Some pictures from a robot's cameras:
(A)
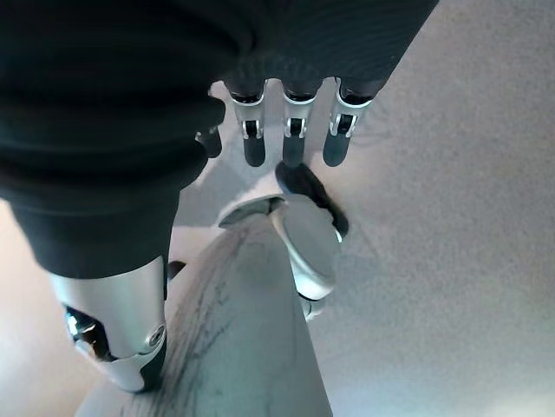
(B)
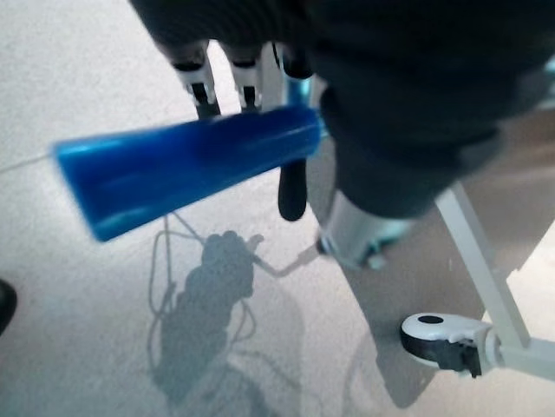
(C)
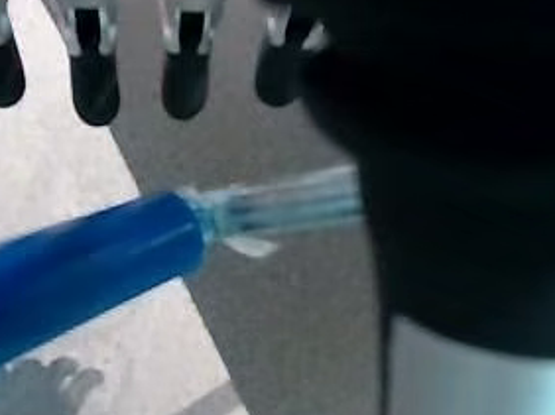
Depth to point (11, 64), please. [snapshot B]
0.343 metres

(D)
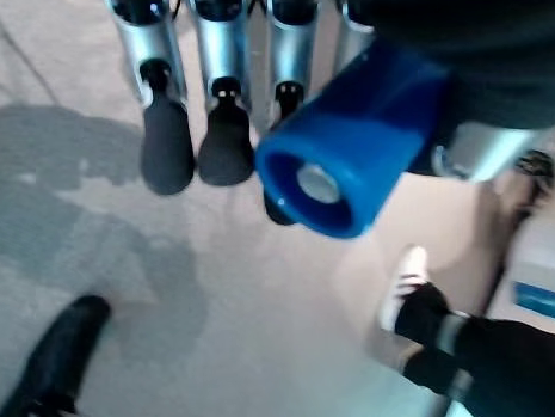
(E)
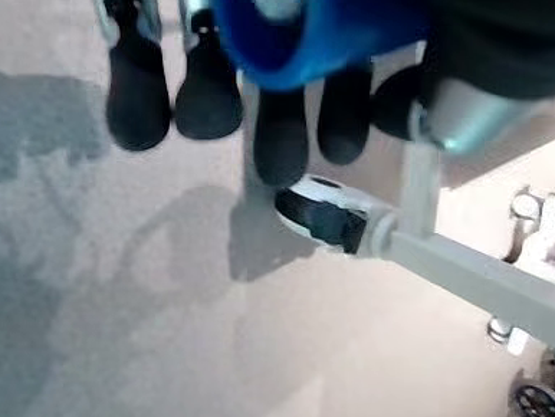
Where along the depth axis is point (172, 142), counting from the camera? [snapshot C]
0.550 metres

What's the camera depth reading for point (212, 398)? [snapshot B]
0.393 metres

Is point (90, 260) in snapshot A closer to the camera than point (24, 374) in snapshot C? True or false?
true

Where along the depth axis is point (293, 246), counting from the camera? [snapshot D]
0.754 metres

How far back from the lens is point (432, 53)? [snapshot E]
0.087 metres

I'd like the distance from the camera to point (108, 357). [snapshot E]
0.533 metres

